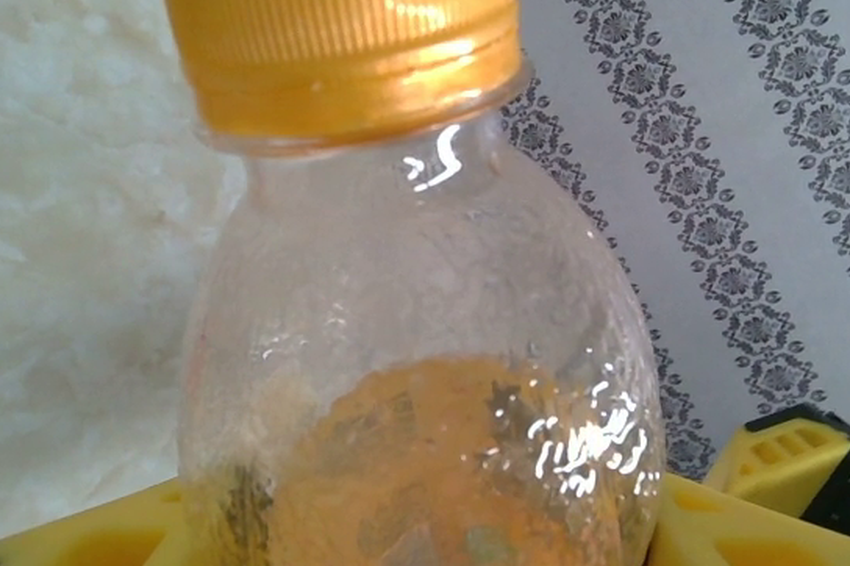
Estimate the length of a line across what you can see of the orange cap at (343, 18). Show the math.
True span: about 4.5 cm
Edge pixels: (173, 29), (518, 7)
Apparent span = sqrt((518 - 173)^2 + (29 - 7)^2) = 346 px
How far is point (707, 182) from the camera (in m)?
0.642
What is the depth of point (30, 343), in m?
0.284
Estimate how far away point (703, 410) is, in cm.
71.1
